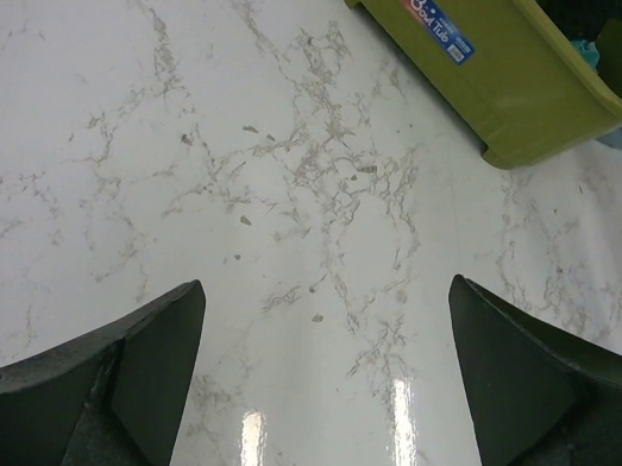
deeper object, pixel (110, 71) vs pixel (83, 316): pixel (110, 71)
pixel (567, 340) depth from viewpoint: 93 mm
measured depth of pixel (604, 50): 611 mm
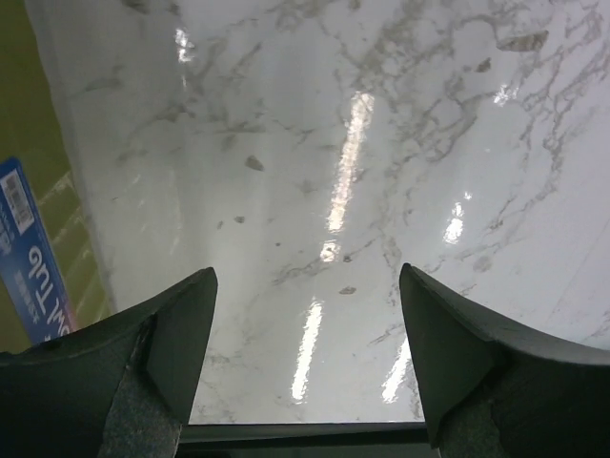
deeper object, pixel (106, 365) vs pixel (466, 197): pixel (466, 197)
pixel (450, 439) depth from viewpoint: 98 mm
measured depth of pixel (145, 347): 87 mm
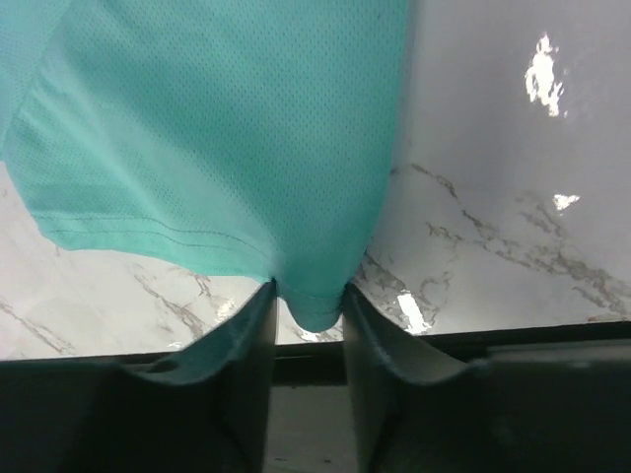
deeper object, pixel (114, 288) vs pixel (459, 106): pixel (114, 288)
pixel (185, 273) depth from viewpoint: 180 mm
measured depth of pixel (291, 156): 119 mm
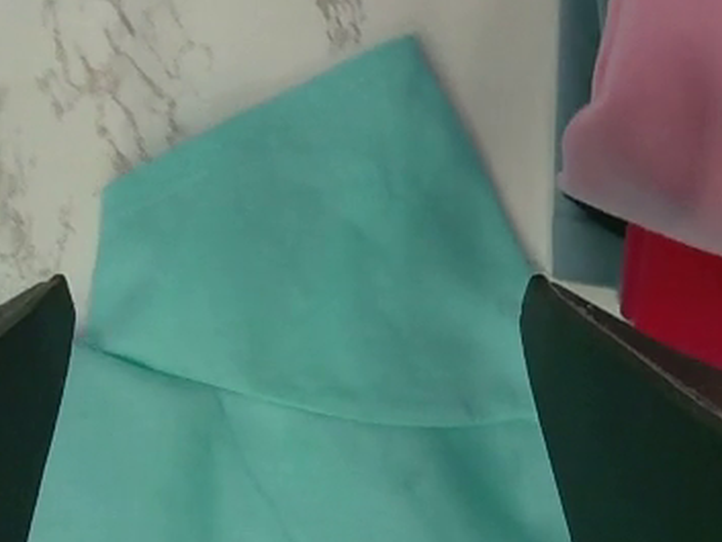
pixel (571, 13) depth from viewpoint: 274 mm
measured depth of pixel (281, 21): 286 mm
